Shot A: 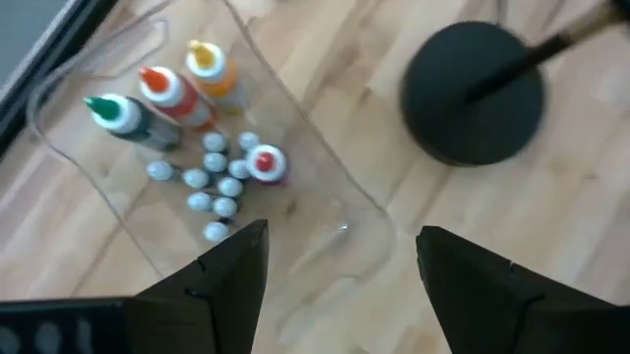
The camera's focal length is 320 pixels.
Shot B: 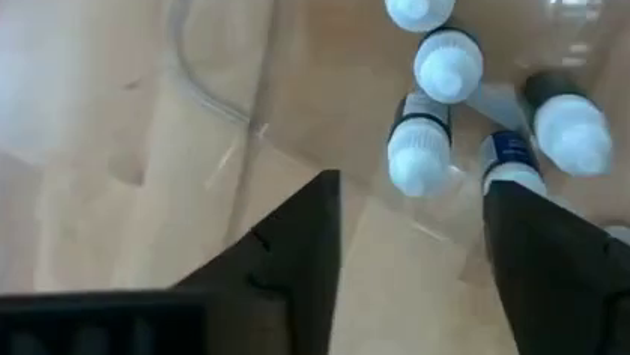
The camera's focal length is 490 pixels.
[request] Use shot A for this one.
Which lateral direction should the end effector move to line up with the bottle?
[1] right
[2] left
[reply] [2]
